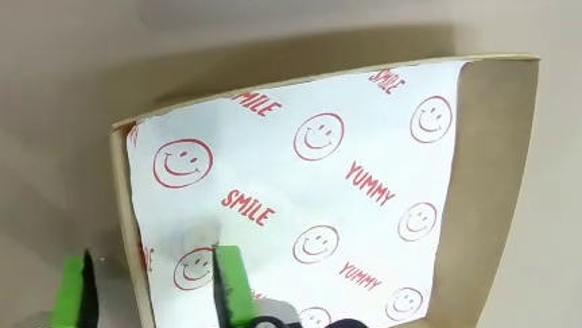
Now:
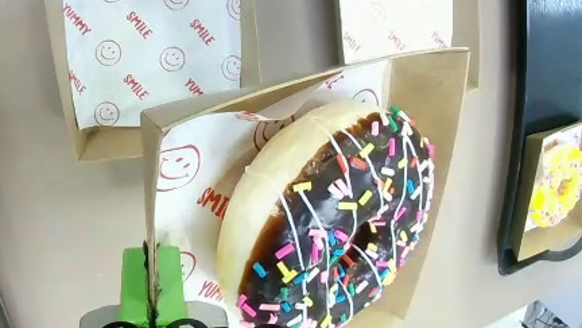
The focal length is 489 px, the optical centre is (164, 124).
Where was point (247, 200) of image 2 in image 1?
moved
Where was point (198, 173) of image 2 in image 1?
moved
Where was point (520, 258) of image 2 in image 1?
out of view
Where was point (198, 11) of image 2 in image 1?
out of view
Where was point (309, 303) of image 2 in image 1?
out of view
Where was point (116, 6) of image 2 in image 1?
out of view
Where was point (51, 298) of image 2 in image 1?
out of view
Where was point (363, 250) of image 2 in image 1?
out of view
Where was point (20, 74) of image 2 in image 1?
out of view
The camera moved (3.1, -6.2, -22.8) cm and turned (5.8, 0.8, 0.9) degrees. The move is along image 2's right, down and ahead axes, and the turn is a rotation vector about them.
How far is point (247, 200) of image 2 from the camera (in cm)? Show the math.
In image 1: it moved, so can't triangulate
Depth by eye ≈ 14.9 cm
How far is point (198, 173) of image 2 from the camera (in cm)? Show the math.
In image 1: it moved, so can't triangulate
Depth by eye ≈ 14.8 cm
